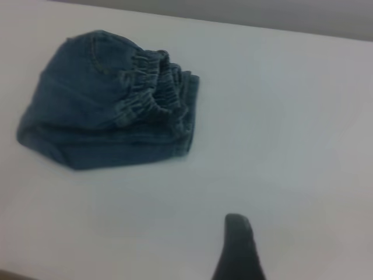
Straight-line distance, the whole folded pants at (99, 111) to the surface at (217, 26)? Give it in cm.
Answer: 35.4 centimeters
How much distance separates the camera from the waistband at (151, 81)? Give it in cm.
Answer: 54.2 centimeters
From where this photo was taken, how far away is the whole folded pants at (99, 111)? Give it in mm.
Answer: 532 millimeters
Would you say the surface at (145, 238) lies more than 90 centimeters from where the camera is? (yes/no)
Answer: no
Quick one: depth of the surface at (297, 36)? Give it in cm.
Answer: 72.3 centimeters
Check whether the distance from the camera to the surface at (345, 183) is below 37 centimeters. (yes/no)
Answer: no
